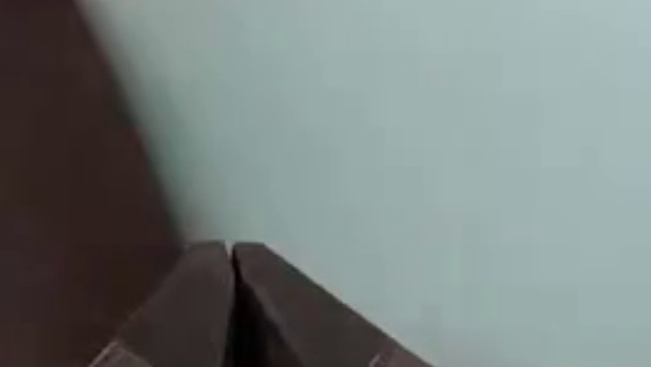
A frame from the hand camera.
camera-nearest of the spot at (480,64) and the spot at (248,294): spot at (248,294)
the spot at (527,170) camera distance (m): 0.234
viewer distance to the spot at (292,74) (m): 0.256
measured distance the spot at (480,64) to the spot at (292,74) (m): 0.056
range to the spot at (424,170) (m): 0.236
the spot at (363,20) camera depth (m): 0.261
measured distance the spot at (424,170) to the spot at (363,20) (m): 0.056
